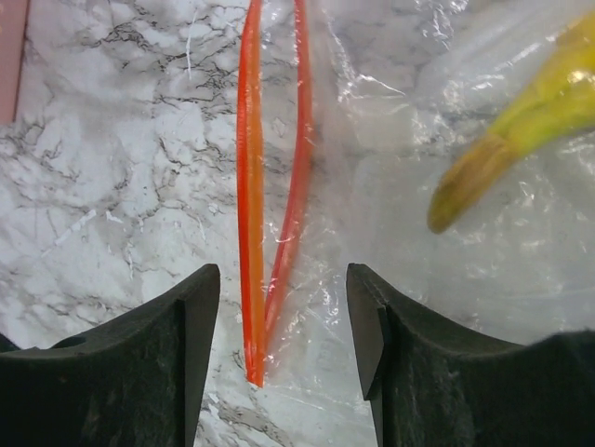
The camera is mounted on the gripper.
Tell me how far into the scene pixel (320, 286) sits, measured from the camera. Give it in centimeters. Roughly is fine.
It's roughly 21 cm from the lens.

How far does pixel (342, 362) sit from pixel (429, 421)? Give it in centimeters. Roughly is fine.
Around 15 cm, point to point.

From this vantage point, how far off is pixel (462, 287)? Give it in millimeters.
I'd say 178 mm.

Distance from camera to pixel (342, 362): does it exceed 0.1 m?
yes

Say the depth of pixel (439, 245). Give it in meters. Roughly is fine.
Approximately 0.18 m.

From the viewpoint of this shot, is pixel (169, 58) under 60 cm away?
yes

